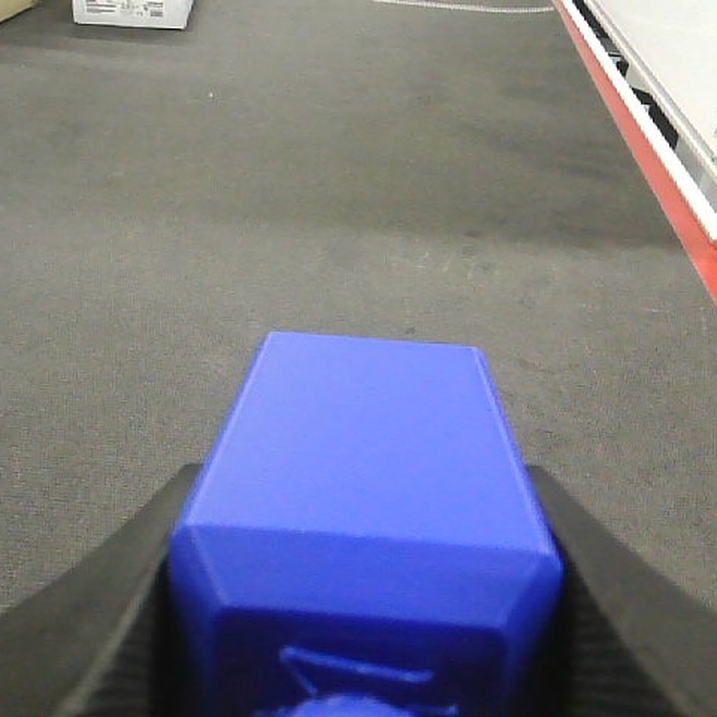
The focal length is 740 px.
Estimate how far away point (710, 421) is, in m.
0.47
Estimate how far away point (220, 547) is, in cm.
8.6
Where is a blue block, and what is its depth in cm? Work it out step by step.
Location: (363, 548)
Edge pixels: (178, 524), (545, 524)
Size in pixels = 545 - 178 = 367 px
Physical size ≈ 4.5 cm
Distance = focal length · physical size / size in pixels = 740 · 4.5 / 367 = 9.1 cm
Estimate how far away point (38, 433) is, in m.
0.41
